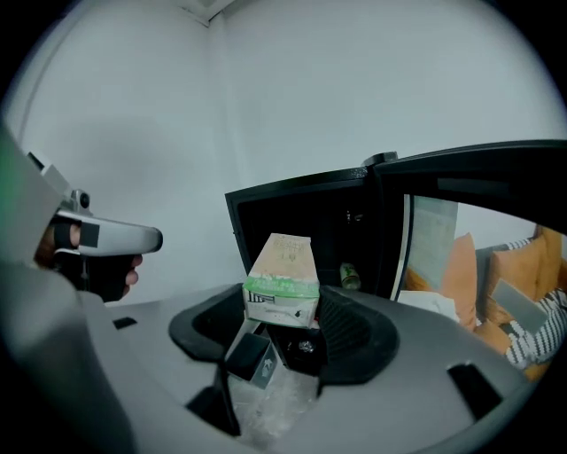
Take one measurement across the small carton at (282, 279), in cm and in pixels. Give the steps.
Physical size ~ 5.1 cm
Endpoints: (249, 275), (318, 284)
Apparent size = sqrt((318 - 249)**2 + (284 - 275)**2) = 70 px
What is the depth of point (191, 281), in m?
0.53
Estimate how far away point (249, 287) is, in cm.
8.5
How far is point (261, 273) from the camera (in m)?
0.10
